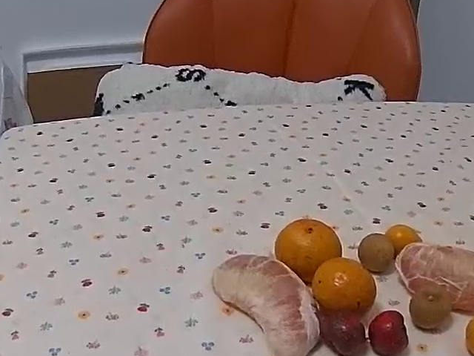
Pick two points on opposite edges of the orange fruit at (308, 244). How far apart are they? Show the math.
Real size ≈ 3.7 cm
Edges: (287, 266), (328, 226)
Size in the image = √((328 - 287)² + (266 - 226)²) = 57 px
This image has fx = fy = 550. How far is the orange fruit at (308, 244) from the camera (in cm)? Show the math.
Distance from the camera = focal length × real size / size in the image = 550 × 3.7 / 57 = 35.7 cm
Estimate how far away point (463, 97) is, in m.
1.695
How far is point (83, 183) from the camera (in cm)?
45.2
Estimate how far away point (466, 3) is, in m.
1.591
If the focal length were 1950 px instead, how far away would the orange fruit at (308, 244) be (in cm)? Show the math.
Distance from the camera = focal length × real size / size in the image = 1950 × 3.7 / 57 = 126.6 cm
